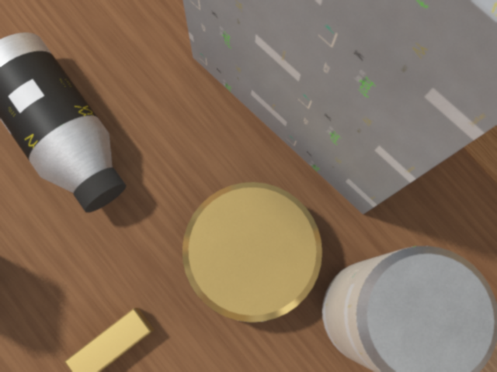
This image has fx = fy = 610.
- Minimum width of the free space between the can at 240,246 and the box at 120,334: 36 millimeters
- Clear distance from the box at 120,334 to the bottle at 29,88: 66 millimeters
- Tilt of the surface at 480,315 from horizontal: 0°
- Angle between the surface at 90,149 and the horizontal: 42°
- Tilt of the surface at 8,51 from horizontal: 12°
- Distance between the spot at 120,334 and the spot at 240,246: 91 millimeters
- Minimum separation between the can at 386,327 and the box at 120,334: 108 millimeters
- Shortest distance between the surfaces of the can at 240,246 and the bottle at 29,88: 47 millimeters
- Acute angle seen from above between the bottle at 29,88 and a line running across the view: 54°
